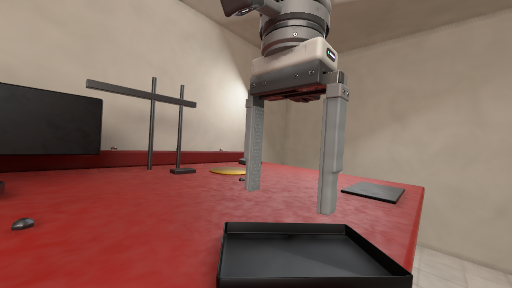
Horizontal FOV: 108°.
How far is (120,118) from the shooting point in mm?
1705

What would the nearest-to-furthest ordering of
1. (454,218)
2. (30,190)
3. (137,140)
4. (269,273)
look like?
(269,273) → (30,190) → (137,140) → (454,218)

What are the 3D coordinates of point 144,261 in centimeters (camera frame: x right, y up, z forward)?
(-23.1, -24.3, 39.0)

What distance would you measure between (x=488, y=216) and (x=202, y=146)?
3.11 metres

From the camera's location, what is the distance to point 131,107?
1.76 meters

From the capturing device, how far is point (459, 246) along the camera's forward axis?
2020 mm

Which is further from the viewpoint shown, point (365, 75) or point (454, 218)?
point (365, 75)

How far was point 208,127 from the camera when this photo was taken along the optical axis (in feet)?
7.80

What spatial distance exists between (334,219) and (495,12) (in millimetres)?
2948

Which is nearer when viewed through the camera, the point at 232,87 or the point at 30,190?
the point at 30,190

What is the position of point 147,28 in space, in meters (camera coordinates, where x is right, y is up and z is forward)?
(-1.051, 1.119, 1.824)

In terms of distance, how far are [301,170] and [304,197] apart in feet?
3.29

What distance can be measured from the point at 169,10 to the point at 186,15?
189mm

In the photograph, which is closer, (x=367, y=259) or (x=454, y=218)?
(x=367, y=259)

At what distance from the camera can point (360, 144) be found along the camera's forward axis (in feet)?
8.88

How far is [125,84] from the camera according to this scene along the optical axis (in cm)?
171.9

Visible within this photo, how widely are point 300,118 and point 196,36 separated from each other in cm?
206.7

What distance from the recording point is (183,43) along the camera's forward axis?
6.851 ft

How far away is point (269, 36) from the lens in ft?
0.57

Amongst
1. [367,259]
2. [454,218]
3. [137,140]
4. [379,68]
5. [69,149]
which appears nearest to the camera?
[367,259]

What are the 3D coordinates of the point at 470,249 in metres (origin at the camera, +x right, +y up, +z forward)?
(2.242, -1.103, 1.967)

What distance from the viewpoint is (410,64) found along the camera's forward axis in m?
2.35

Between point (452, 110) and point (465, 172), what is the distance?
68.3cm
